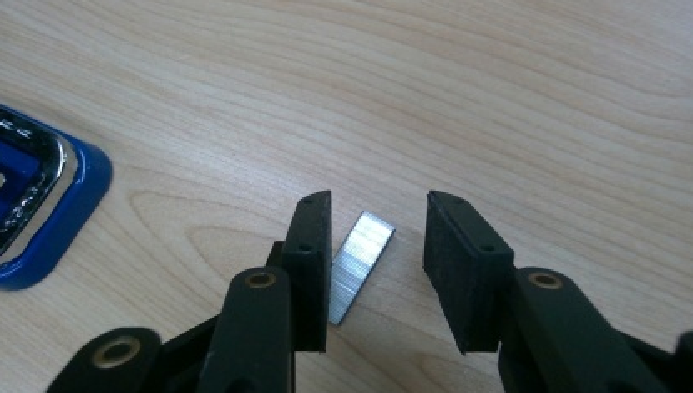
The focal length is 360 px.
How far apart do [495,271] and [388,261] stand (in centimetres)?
5.5

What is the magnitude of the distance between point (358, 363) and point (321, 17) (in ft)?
0.453

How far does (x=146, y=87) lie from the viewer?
151mm

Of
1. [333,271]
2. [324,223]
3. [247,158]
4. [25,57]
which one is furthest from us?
[25,57]

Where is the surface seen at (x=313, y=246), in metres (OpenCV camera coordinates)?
(-0.007, 0.010, 0.073)

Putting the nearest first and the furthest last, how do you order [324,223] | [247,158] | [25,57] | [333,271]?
[324,223]
[333,271]
[247,158]
[25,57]

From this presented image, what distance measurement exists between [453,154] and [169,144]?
4.29 inches

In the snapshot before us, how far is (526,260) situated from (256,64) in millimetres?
128

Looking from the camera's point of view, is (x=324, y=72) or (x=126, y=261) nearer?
(x=126, y=261)

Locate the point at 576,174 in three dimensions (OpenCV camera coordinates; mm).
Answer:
(82, -8, 128)

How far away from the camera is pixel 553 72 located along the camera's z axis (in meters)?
0.142

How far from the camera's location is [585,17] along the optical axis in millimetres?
149

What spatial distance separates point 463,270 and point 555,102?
0.099 metres

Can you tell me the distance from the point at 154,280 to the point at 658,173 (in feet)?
0.591

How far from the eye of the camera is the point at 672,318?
11.1cm

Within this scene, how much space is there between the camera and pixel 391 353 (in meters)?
0.113

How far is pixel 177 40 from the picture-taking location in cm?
15.8

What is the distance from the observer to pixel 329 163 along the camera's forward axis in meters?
0.135

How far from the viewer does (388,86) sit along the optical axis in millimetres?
144

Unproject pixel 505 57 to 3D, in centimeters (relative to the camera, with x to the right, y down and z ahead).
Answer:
(6.4, -5.6, 14.5)

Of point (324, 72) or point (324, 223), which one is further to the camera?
point (324, 72)

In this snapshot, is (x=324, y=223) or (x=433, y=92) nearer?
(x=324, y=223)

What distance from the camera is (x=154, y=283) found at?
0.408 ft
